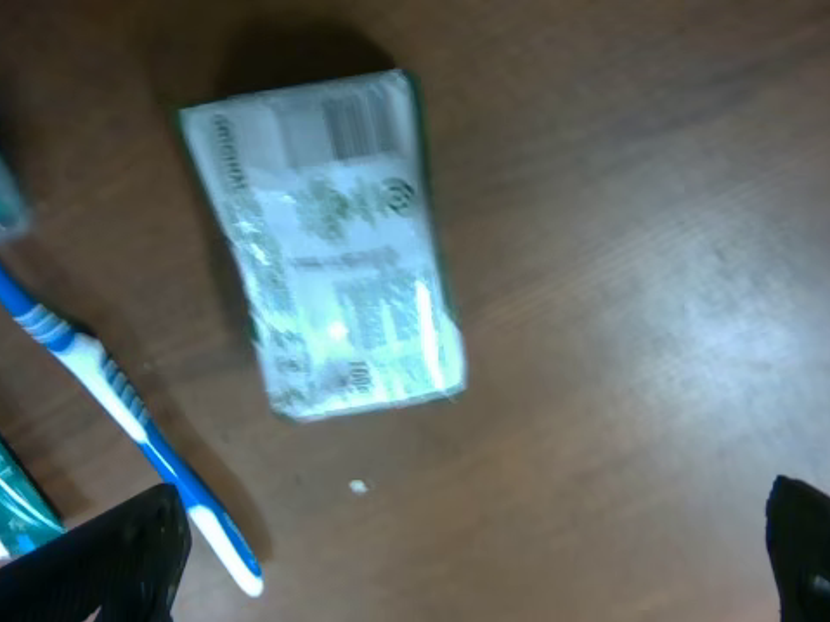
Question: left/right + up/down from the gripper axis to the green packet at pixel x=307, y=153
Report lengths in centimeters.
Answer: 3 centimetres left and 5 centimetres up to line up with the green packet at pixel x=307, y=153.

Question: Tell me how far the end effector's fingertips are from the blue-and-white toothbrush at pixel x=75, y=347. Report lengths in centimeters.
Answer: 14 centimetres in a straight line.

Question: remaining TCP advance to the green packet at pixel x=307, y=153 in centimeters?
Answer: Approximately 6 centimetres.

